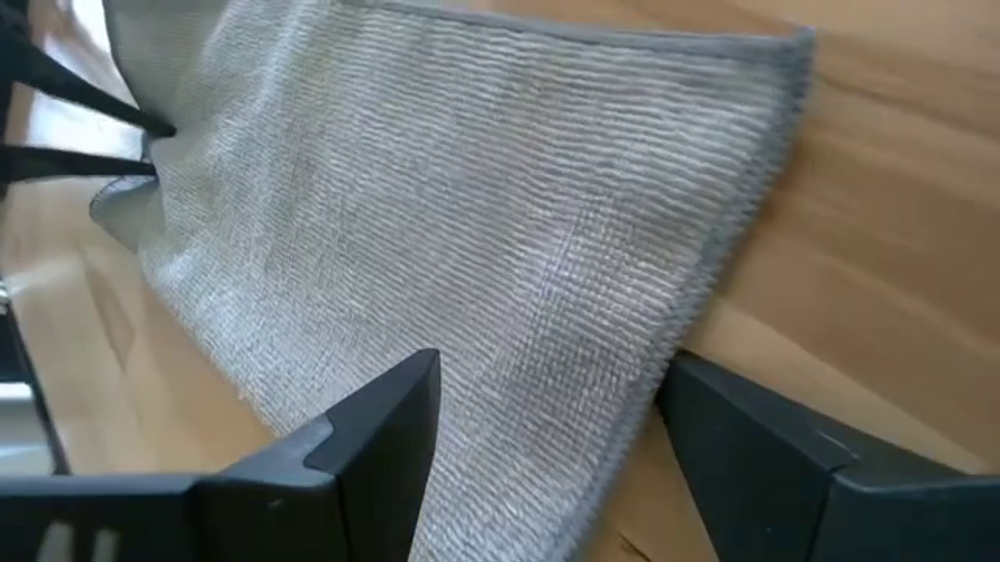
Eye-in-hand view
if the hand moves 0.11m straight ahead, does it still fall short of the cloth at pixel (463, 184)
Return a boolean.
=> False
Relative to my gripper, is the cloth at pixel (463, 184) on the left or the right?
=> Left
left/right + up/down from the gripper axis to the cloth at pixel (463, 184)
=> 0.024m left, 0.032m up
